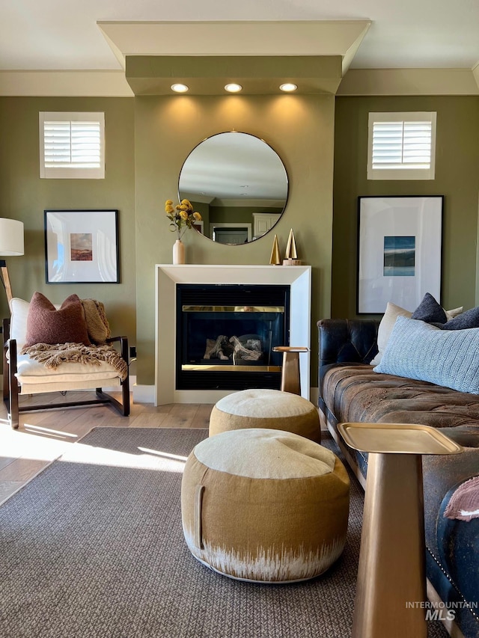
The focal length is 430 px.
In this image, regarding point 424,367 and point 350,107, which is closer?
point 424,367

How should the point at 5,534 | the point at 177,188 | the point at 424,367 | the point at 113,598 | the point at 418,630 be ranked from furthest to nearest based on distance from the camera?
1. the point at 177,188
2. the point at 424,367
3. the point at 5,534
4. the point at 113,598
5. the point at 418,630

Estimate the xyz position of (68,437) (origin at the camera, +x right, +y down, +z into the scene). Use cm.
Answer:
(-110, 76, 279)

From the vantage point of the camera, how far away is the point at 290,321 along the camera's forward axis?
377 cm

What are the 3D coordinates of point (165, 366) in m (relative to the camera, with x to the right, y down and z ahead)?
(-0.64, 0.40, 3.70)

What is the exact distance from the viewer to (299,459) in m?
1.40

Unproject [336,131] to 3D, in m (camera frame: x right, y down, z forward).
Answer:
(0.88, -1.71, 3.95)

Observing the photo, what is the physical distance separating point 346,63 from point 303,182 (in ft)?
3.10

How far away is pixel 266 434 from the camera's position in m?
1.59

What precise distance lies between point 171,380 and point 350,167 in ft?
8.23

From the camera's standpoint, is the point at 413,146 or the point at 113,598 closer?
the point at 113,598

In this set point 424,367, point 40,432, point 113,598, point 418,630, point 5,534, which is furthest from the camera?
point 40,432

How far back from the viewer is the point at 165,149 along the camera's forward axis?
3672 mm

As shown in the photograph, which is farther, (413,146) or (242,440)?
(413,146)

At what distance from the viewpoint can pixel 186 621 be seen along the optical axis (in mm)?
1199

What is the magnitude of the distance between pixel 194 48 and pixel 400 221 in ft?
7.37

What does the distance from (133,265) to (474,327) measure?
2.98 metres

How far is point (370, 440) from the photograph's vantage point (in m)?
0.90

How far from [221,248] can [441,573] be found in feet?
10.1

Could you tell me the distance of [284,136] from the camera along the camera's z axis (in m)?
3.64

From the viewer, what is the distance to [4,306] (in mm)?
4164

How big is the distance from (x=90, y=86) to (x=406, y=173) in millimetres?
2988

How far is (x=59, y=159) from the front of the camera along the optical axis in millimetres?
4051
